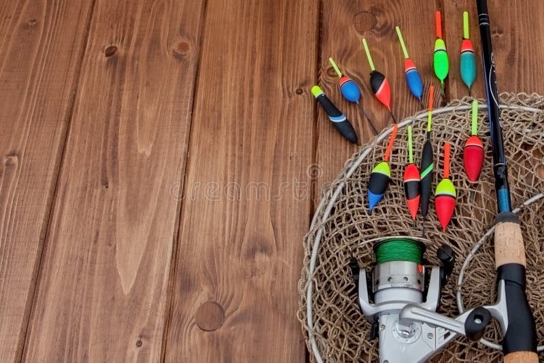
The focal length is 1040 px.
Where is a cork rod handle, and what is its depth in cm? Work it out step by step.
Position in the image: (508, 245)
Endpoints: (506, 221), (511, 263)
Apparent size = sqrt((511 - 506)^2 + (263 - 221)^2) = 42 px
Actual size: about 3.7 cm
Distance = focal length * actual size / apparent size = 1040 * 3.7 / 42 = 91.6 cm
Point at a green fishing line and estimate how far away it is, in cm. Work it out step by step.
Position in the image: (399, 251)
Endpoints: (374, 251), (424, 251)
Apparent size = 424 - 374 = 50 px
Actual size: about 4.6 cm
Distance = focal length * actual size / apparent size = 1040 * 4.6 / 50 = 95.7 cm
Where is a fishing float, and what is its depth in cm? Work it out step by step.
Position in the image: (426, 162)
Endpoints: (423, 217), (432, 85)
Apparent size = sqrt((432 - 423)^2 + (217 - 85)^2) = 132 px
Actual size: about 12.9 cm
Distance = focal length * actual size / apparent size = 1040 * 12.9 / 132 = 101.6 cm
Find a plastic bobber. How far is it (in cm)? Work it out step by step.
Position in the image: (411, 180)
Endpoints: (409, 126), (413, 219)
Apparent size = sqrt((413 - 409)^2 + (219 - 126)^2) = 93 px
Actual size: about 9.1 cm
Distance = focal length * actual size / apparent size = 1040 * 9.1 / 93 = 101.8 cm
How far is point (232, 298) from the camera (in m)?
1.03
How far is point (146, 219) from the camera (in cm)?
108.3
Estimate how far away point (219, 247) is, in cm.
105.9
